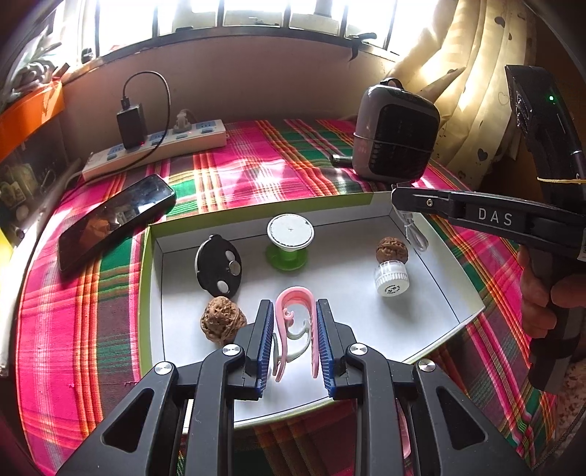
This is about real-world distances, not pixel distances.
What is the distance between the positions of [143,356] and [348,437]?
132mm

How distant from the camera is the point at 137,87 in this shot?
0.950 feet

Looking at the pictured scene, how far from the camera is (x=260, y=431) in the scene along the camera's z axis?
0.337 ft

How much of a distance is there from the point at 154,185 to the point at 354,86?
1.656 feet

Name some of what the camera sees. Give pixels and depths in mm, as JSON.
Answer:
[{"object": "pink clip", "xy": [293, 299], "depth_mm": 120}]

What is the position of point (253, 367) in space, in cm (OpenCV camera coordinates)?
(-1.4, 4.1, 7.0)

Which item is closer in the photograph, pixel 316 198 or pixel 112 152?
pixel 316 198

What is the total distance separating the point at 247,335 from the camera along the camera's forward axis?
3.42 inches

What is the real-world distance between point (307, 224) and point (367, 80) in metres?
0.517

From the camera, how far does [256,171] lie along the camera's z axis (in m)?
0.273

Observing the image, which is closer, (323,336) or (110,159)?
(323,336)

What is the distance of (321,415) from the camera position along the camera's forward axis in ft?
0.370

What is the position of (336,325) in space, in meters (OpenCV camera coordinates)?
(0.019, 0.034, 0.094)

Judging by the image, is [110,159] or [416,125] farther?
[110,159]

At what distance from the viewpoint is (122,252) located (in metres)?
0.172

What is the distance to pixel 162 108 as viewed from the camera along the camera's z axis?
0.350 metres

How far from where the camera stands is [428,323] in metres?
0.158

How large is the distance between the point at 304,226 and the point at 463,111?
2.433 feet
